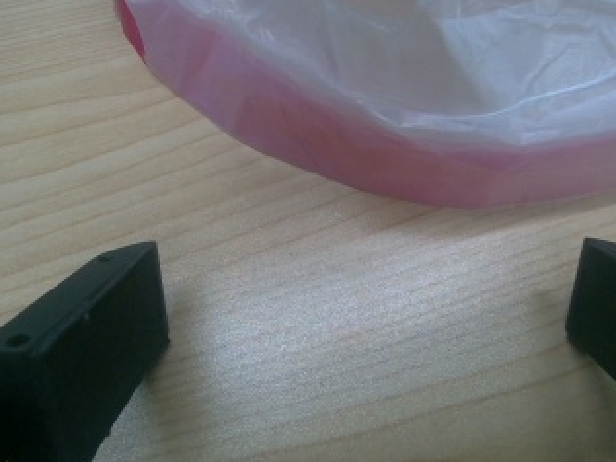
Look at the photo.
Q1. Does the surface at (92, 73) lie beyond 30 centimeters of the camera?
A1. No.

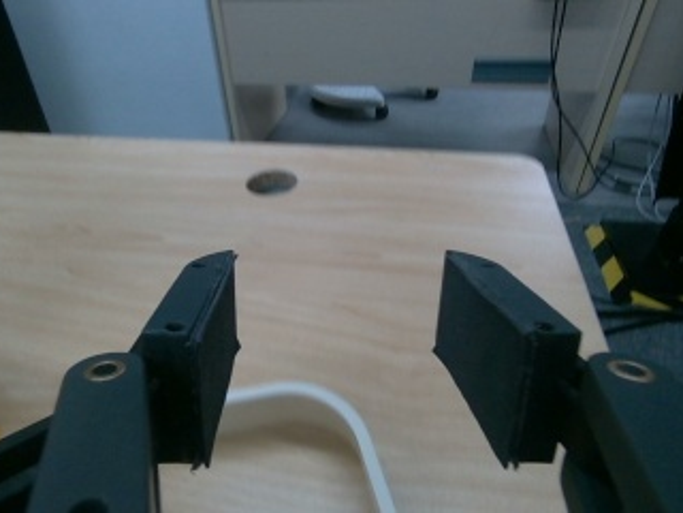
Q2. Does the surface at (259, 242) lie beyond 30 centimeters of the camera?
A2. Yes.

